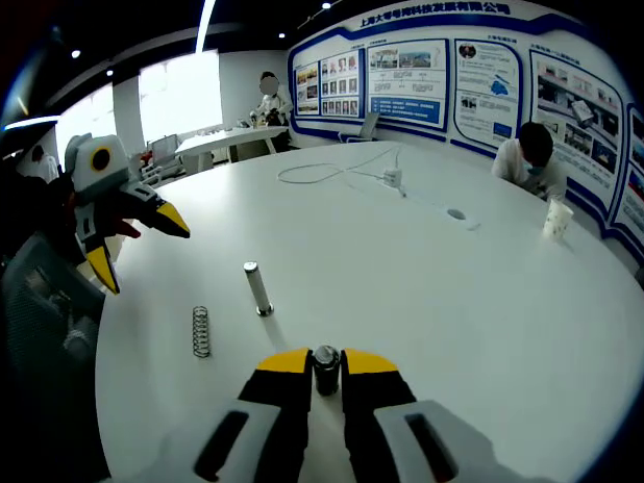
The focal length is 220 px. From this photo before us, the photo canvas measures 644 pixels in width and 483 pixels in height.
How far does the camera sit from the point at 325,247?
0.932ft

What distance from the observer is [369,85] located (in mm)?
2310

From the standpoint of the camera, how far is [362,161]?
65.2 cm

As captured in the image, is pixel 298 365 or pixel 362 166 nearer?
pixel 298 365

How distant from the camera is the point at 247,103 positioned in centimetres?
376.3

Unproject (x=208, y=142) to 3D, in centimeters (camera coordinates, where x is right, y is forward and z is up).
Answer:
(-112.9, 181.5, 99.4)

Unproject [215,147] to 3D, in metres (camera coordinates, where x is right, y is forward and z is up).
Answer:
(-1.046, 1.822, 0.925)

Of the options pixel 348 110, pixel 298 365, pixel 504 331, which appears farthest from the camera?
pixel 348 110

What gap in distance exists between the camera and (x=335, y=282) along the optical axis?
0.231 meters

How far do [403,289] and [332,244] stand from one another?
0.113 m

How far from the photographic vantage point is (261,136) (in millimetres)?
2011

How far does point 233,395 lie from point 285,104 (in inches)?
112.04

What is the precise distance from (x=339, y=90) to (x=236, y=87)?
2.295 m

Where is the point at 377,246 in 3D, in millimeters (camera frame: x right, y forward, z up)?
(73, 282, -6)

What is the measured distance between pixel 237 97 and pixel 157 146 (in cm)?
209.2

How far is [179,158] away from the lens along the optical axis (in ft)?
8.164

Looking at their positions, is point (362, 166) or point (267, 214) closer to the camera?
point (267, 214)

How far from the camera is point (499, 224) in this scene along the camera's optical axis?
1.090ft

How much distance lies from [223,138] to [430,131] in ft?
6.947

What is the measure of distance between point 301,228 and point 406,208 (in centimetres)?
19.6

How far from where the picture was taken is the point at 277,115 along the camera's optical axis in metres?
2.339

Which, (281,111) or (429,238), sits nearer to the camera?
(429,238)

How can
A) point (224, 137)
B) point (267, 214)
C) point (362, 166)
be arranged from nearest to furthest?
point (267, 214) < point (362, 166) < point (224, 137)
